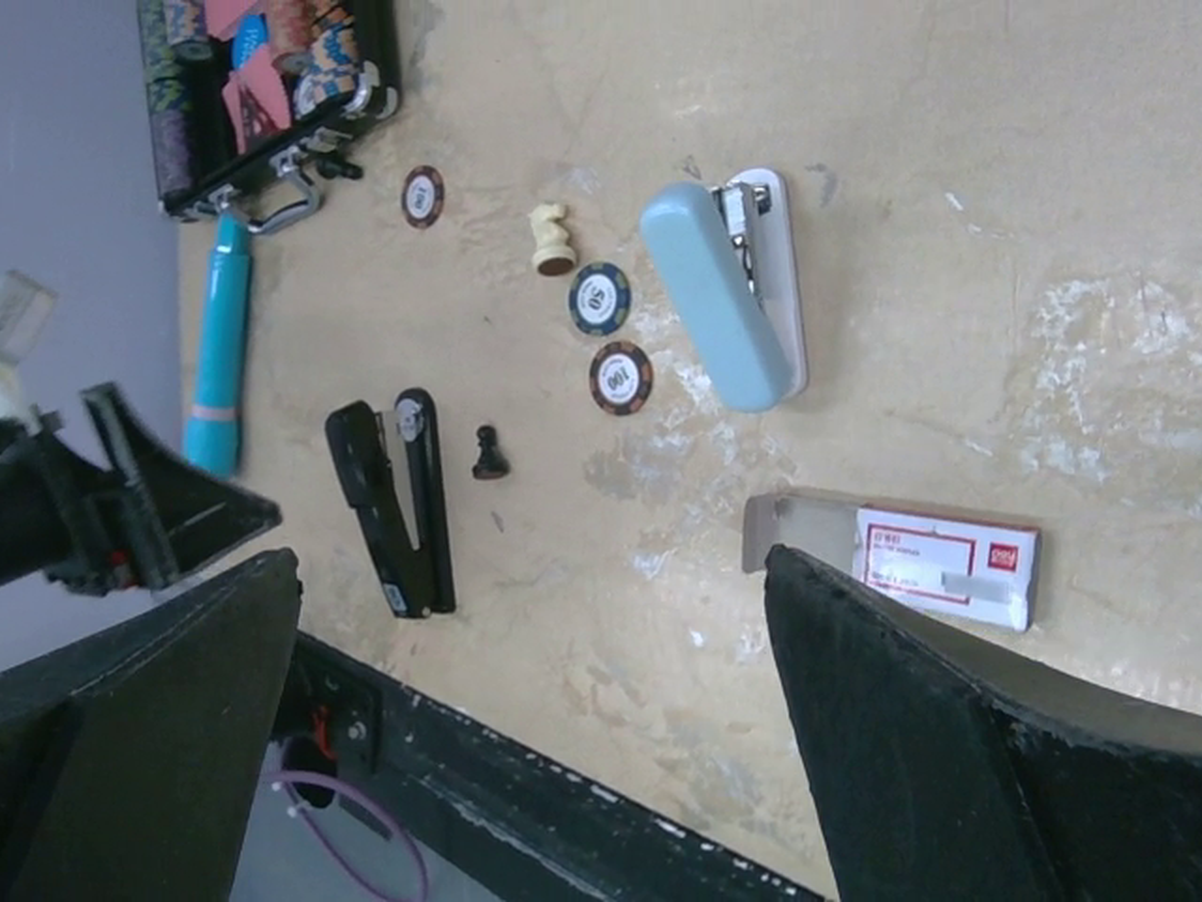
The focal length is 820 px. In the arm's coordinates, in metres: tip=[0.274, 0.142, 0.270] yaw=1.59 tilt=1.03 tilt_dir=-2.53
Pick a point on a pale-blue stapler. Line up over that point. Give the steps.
Pale-blue stapler: pixel (714, 230)
Going straight down, the gripper lands at: (941, 519)
Error right in the picture: about -0.062 m
Error up in the picture: about 0.113 m
Picture right, in the arm's axes = (cos(yaw), sin(yaw)) = (cos(1.59), sin(1.59)) = (-0.019, 1.000)
Picture up, in the arm's axes = (-sin(yaw), cos(yaw)) = (-1.000, -0.019)
Move = error right * picture right + error up * picture up = -0.062 * (-0.019, 1.000) + 0.113 * (-1.000, -0.019) = (-0.112, -0.064) m
Target = tip + move = (0.274, 0.142) + (-0.112, -0.064) = (0.162, 0.078) m
Length of the move = sqrt((-0.112)^2 + (-0.064)^2) = 0.129 m
Lined up already (within 0.02 m)? 0.129 >= 0.02, so no
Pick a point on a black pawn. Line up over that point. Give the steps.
Black pawn: pixel (493, 468)
Going straight down, the gripper lands at: (941, 519)
Error right in the picture: about -0.252 m
Error up in the picture: about 0.016 m
Picture right, in the arm's axes = (cos(yaw), sin(yaw)) = (cos(1.59), sin(1.59)) = (-0.019, 1.000)
Picture up, in the arm's axes = (-sin(yaw), cos(yaw)) = (-1.000, -0.019)
Move = error right * picture right + error up * picture up = -0.252 * (-0.019, 1.000) + 0.016 * (-1.000, -0.019) = (-0.011, -0.252) m
Target = tip + move = (0.274, 0.142) + (-0.011, -0.252) = (0.263, -0.110) m
Length of the move = sqrt((-0.011)^2 + (-0.252)^2) = 0.252 m
Lined up already (within 0.02 m)? 0.252 >= 0.02, so no
